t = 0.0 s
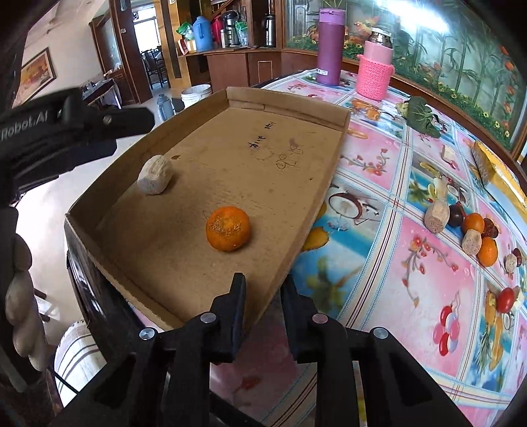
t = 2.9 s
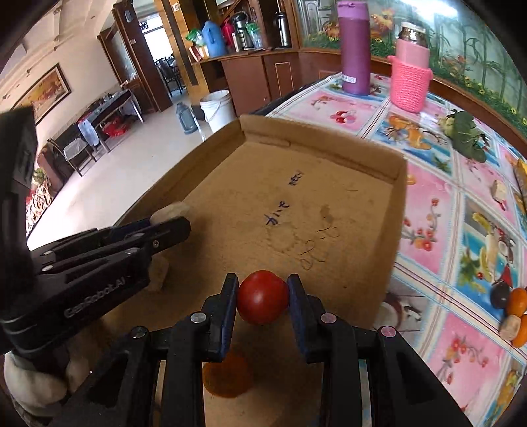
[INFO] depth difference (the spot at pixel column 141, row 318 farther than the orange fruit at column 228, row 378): 5 cm
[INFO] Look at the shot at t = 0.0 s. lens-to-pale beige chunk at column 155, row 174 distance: 17 cm
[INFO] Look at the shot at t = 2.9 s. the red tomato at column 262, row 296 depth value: 10 cm
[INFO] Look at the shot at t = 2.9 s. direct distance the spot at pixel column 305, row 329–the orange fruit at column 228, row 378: 6 cm
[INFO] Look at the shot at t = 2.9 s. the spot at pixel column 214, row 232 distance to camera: 18 cm
